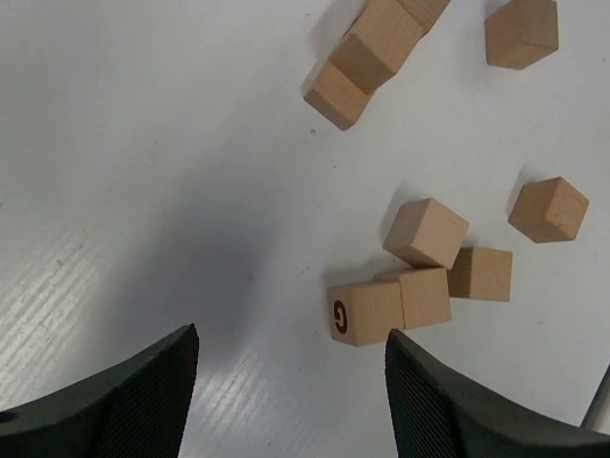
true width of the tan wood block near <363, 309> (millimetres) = 39
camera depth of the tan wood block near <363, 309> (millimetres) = 231
